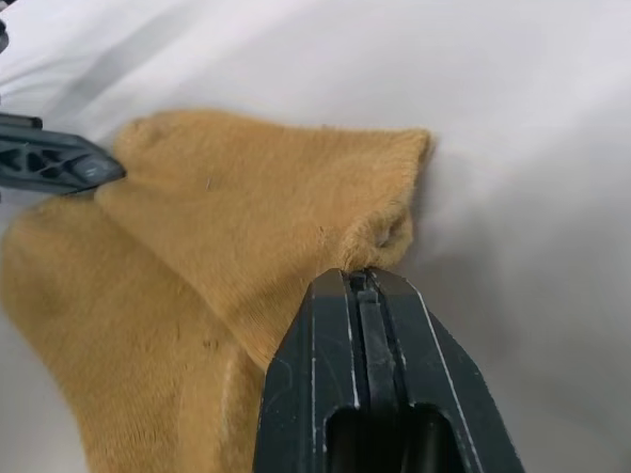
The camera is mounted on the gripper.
Let me know the depth of point [129, 36]. (Unit: centimetres)
Somewhere near 31.2 centimeters.
Measure how much further back point [208, 156] is relative to point [116, 355]. (Unit: centimetres)
3.3 centimeters, approximately.
Length of the straight line joining point [159, 74] and point [129, 36] (centimetres)?
Approximately 7.9 centimeters.
From the viewpoint of this shot, is point [159, 74] under 50 centimeters away? Reply YES or NO.
YES
Estimate the real-world distance between point [208, 156] and point [161, 227]. (Unit: centimetres)
approx 3.3 centimeters
